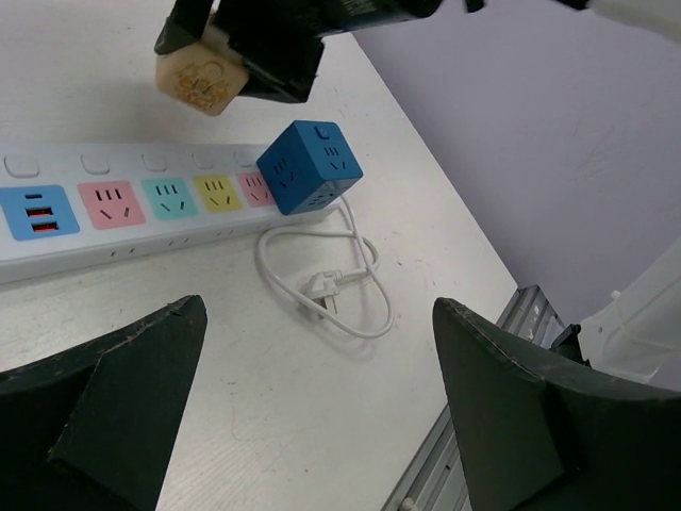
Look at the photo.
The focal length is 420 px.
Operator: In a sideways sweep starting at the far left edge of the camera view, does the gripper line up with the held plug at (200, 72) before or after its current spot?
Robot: Before
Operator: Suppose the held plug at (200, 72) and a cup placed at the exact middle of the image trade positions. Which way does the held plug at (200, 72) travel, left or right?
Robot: Right
